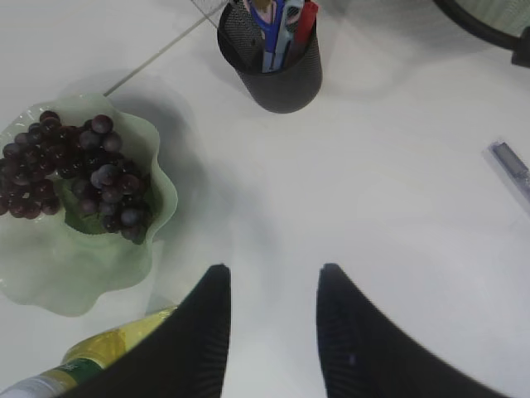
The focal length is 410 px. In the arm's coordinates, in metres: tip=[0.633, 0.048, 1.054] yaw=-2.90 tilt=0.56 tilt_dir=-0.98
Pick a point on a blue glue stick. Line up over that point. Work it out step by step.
Blue glue stick: at (513, 168)
Spot straight below the gripper: (329, 262)
Offset right in the picture ~ 0.166 m
Offset up in the picture ~ 0.088 m
Picture right, in the arm's axes = (cos(yaw), sin(yaw)) = (cos(-2.90), sin(-2.90)) = (-0.971, -0.239)
Picture up, in the arm's axes = (-sin(yaw), cos(yaw)) = (0.239, -0.971)
Move = offset right * picture right + offset up * picture up = 0.166 * (-0.971, -0.239) + 0.088 * (0.239, -0.971) = (-0.140, -0.125) m
Target = tip + move = (0.633, 0.048) + (-0.140, -0.125) = (0.493, -0.077) m
Length of the move = sqrt((-0.140)**2 + (-0.125)**2) = 0.188 m
Lined up already (within 0.02 m)? 0.188 >= 0.02, so no
